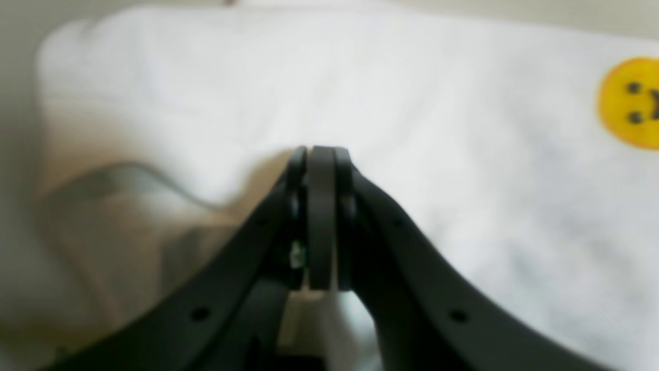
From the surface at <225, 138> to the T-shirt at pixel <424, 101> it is 82 millimetres.
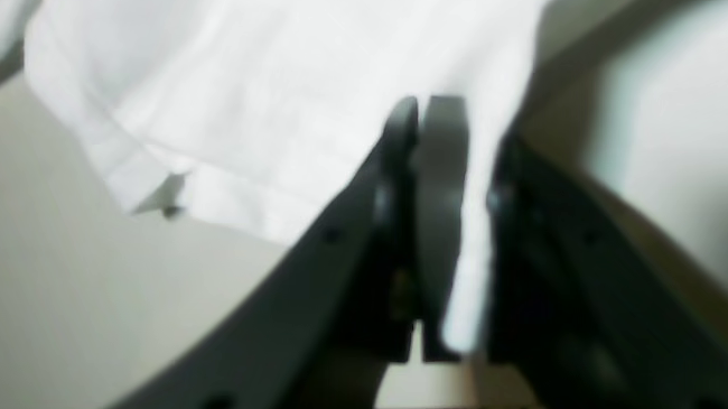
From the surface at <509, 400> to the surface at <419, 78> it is 61 millimetres.
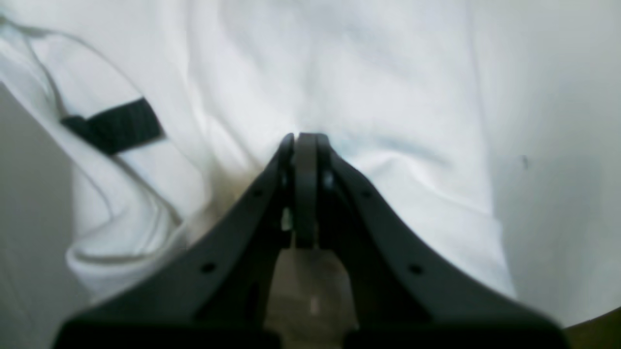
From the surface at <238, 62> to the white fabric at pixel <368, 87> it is 69 millimetres.
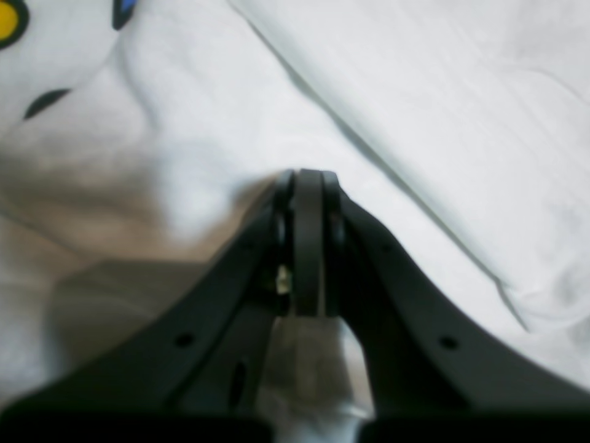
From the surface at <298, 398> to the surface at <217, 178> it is 71 millimetres.
